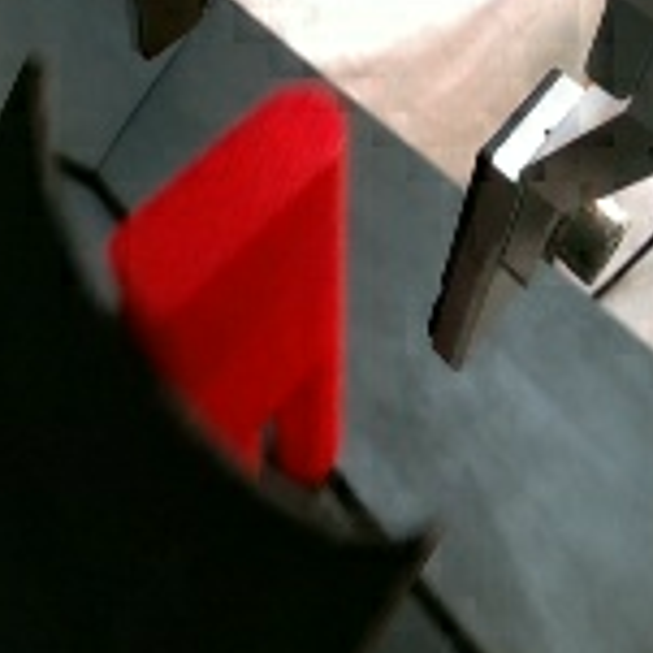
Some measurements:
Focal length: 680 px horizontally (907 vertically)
The camera's distance to pixel (92,585) comes out to 12.2 centimeters.
The image puts pixel (80,482) at a depth of 12.6 centimeters.
The real-world distance between pixel (92,585) and pixel (80,482) is approximately 1.5 centimeters.
The distance from the camera to pixel (464,140) is 56.3 centimeters.
Pixel (430,365) is at a depth of 39.1 centimeters.
Straight-line distance, pixel (464,140) to pixel (348,71): 12.1 centimeters.
